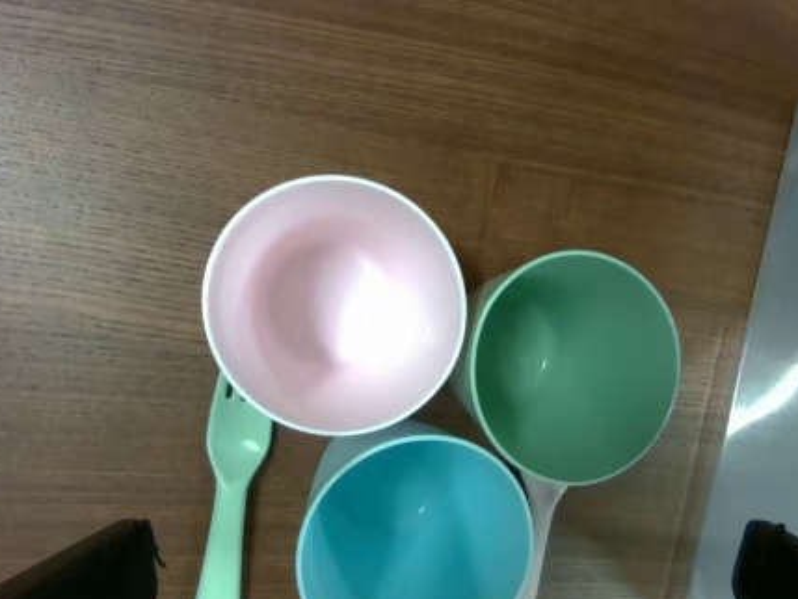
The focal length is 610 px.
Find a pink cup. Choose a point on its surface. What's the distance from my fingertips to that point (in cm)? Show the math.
Where the fingertips would meet: pixel (443, 550), depth ≈ 9.5 cm
Pink cup: pixel (333, 287), depth ≈ 25.4 cm
Ahead = object depth - fingertip depth = 25.4 - 9.5 = 15.9 cm
Right of the fingertips ≈ -4.8 cm
Down from the fingertips ≈ -5.4 cm
Distance = sqrt(ahead^2 + right^2 + down^2) = sqrt(15.9^2 + (-4.8)^2 + (-5.4)^2) = 17.5 cm
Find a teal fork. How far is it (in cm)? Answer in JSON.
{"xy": [239, 425], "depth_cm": 24.7}
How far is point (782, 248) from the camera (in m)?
0.31
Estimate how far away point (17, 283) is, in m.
0.23
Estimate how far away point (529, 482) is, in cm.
27.9
